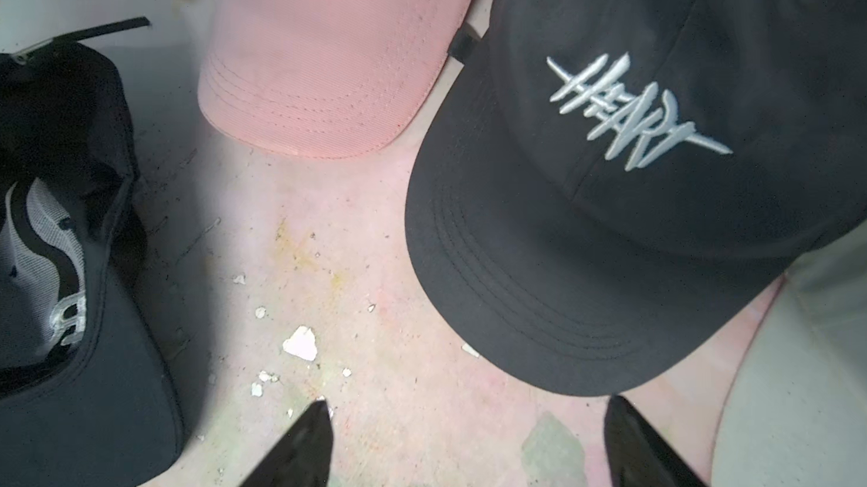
The black HEART-stitched cap seen at column 650, row 130 lies roughly 12 cm from the fingertips.
